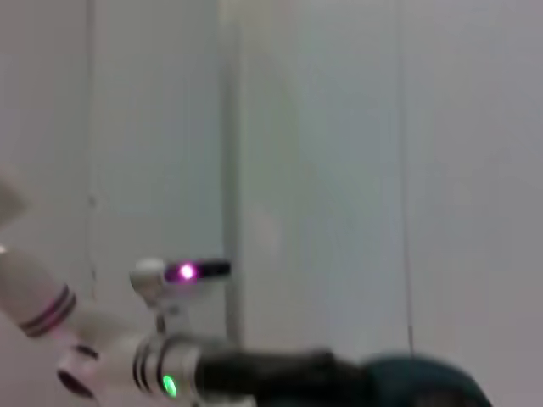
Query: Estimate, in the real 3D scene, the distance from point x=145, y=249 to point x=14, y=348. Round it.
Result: 14 inches.
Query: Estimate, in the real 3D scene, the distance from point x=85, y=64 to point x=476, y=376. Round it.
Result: 41 inches.
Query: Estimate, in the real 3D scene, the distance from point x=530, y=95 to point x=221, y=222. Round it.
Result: 33 inches.
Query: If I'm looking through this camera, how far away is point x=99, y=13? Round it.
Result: 48 inches.
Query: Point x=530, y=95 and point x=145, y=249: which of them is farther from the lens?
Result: Point x=145, y=249.
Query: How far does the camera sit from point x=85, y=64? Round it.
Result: 47 inches.
